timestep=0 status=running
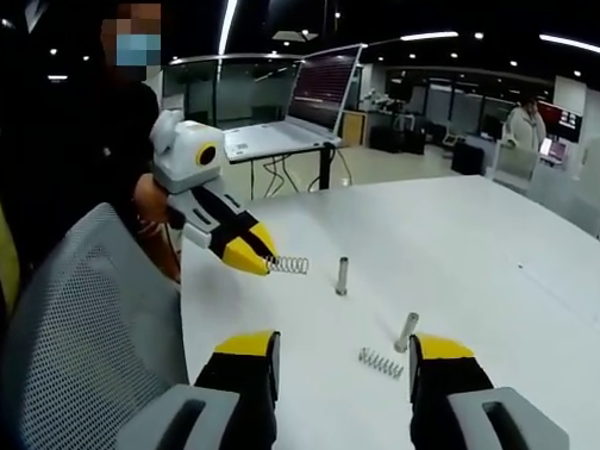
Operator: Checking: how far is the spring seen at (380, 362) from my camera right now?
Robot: The depth is 23.9 centimeters.
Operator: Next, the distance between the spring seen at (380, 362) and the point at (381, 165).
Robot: My estimate is 385.1 centimeters.
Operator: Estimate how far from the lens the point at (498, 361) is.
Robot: Maybe 20.6 centimeters.
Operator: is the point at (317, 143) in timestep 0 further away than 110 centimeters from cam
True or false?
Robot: false
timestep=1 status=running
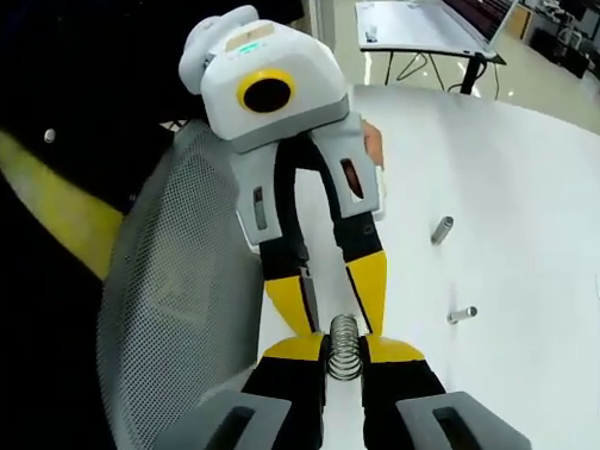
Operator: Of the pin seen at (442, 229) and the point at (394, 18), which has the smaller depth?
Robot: Closer: the pin seen at (442, 229)
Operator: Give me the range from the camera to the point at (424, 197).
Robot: The point at (424, 197) sits about 33.7 centimeters away.
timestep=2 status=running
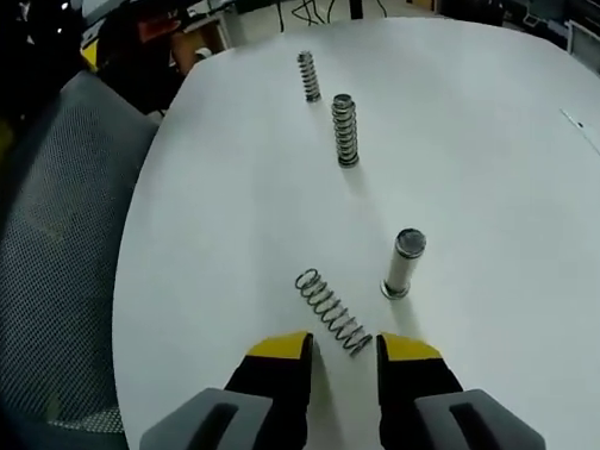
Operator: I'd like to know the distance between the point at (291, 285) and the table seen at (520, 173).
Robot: Estimated: 21.1 centimeters.
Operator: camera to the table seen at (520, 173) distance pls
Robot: Roughly 15.2 centimeters from the viewpoint.
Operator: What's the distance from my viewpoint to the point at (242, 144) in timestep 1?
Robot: Roughly 14.4 centimeters.
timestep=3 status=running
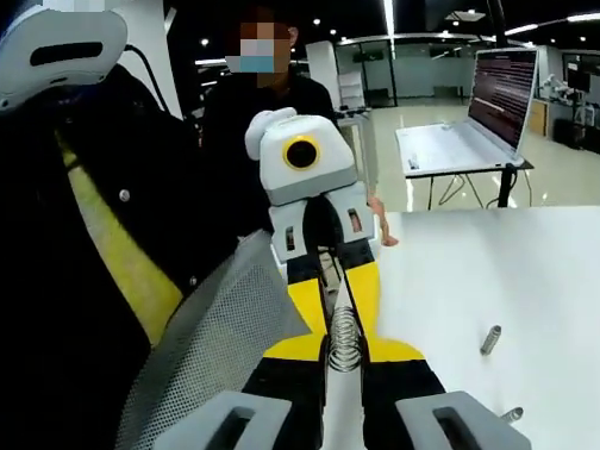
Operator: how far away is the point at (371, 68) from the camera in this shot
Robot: 474.4 centimeters, roughly.
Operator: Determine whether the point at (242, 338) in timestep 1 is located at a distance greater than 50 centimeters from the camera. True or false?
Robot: false
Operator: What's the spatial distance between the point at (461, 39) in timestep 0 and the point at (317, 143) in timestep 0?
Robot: About 581.3 centimeters apart.
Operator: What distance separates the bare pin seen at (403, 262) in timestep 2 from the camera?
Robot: 9.1 centimeters, roughly.
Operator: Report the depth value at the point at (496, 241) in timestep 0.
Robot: Looks like 45.3 centimeters.
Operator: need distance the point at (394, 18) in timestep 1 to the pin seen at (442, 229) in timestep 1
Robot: Around 48.5 centimeters, point to point.
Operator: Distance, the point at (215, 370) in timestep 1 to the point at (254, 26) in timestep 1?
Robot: It's about 33.1 centimeters.
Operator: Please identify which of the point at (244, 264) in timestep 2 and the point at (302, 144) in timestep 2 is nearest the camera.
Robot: Closer: the point at (244, 264) in timestep 2
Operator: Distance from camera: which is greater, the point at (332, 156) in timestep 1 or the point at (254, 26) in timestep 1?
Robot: It's the point at (332, 156) in timestep 1.
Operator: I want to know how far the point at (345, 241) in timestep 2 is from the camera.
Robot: Estimated at 16.0 centimeters.
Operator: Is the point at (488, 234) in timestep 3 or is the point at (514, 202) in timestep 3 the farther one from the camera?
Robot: The farther one is the point at (514, 202) in timestep 3.
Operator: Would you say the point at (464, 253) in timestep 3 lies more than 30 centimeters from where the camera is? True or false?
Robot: true
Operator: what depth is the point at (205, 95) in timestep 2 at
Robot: Looks like 34.0 centimeters.
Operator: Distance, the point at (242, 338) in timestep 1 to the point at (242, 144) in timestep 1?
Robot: About 26.4 centimeters.
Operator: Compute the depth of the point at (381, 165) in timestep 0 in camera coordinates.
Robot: The depth is 373.8 centimeters.
